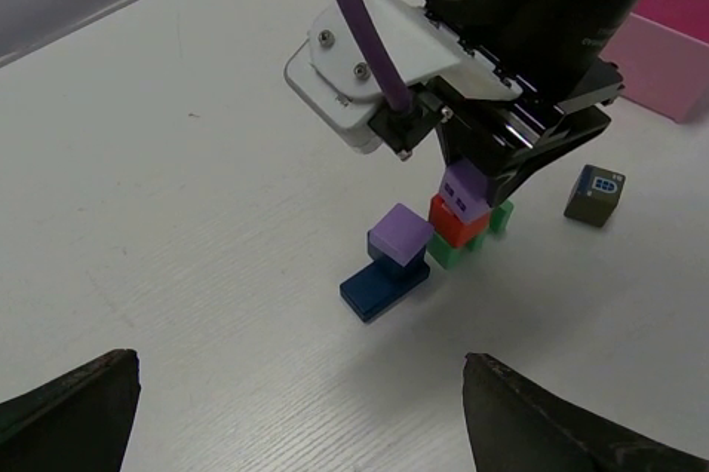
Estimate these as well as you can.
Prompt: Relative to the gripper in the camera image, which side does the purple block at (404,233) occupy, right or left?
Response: right

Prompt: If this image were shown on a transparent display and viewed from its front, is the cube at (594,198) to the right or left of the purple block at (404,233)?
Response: right

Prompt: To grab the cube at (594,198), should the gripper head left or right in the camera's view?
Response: right

